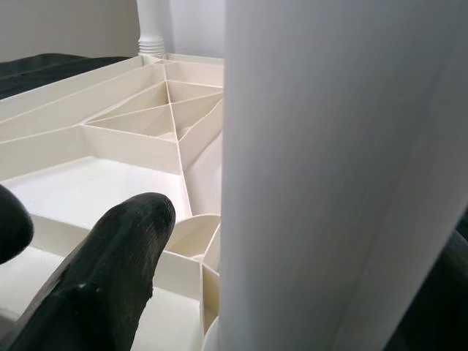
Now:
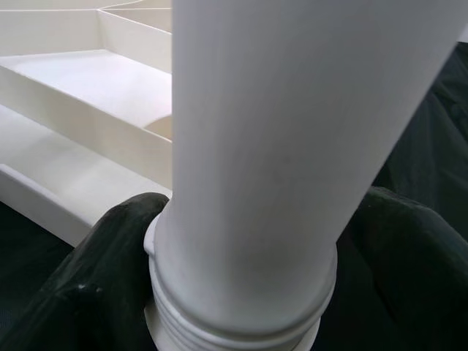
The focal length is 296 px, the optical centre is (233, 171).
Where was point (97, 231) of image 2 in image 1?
on the gripper
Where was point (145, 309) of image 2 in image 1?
out of view
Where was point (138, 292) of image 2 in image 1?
on the gripper
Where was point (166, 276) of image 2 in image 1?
out of view
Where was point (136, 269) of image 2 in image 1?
on the gripper
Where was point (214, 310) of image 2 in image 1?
out of view
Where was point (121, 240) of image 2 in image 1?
on the gripper
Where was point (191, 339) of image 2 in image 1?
out of view
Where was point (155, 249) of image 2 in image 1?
out of view
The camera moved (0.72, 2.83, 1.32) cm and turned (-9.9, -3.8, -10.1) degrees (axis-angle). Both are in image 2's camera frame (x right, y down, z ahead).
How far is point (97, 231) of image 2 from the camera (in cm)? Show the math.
Match in image 1: it moves with the camera, so can't triangulate
Estimated depth: about 6.5 cm
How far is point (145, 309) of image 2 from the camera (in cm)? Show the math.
Match in image 1: out of view, so can't triangulate
Estimated depth: about 6.7 cm
